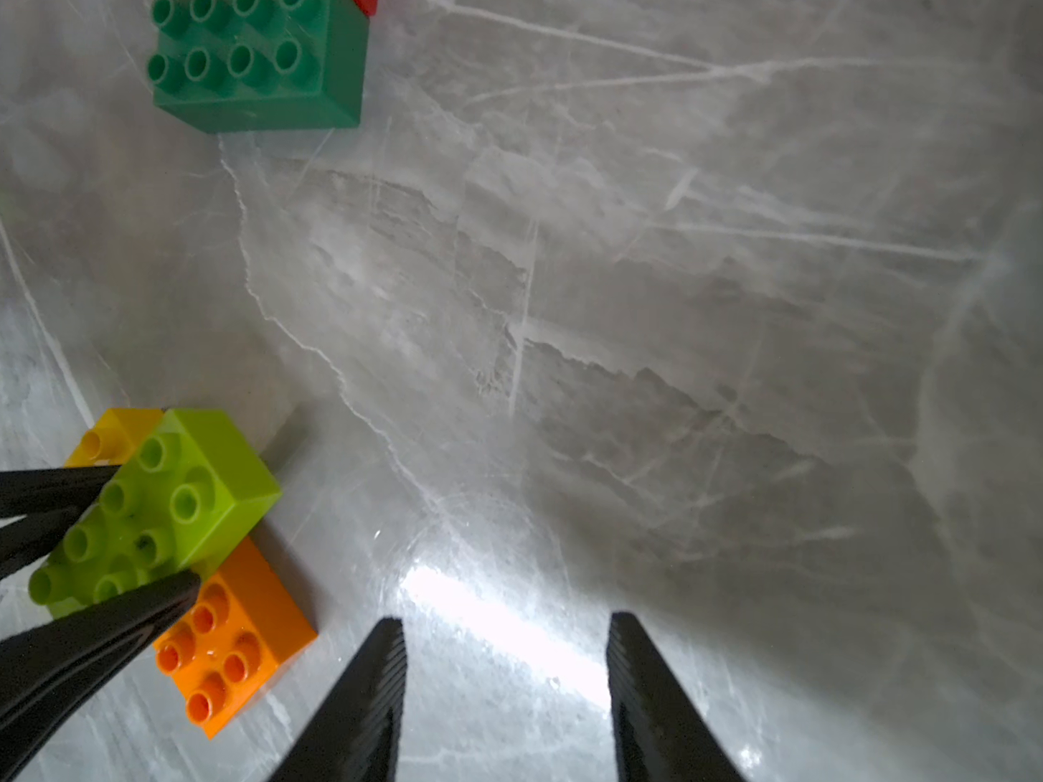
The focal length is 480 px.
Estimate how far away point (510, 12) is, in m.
0.138
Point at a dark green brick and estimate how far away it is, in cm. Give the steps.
Location: (257, 61)
Edge pixels: (151, 57), (366, 48)
Size in pixels = sqrt((366 - 151)^2 + (57 - 48)^2) = 215 px
Real size ≈ 6.7 cm
Depth = focal length * real size / size in pixels = 480 * 6.7 / 215 = 15.0 cm
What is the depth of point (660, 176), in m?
0.125
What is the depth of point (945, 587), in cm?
10.7
